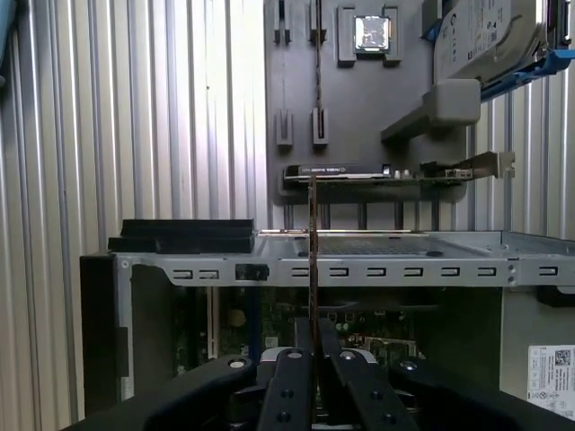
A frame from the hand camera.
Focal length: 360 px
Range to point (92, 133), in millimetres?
Its depth is about 365 millimetres.
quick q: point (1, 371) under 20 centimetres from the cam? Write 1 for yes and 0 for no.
0
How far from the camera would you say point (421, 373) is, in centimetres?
Its depth is about 10.4 centimetres.
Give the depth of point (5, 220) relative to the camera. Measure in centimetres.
Estimated at 37.0 centimetres.
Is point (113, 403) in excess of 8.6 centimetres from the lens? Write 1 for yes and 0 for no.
1
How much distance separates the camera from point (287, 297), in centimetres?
The depth is 36.7 centimetres.
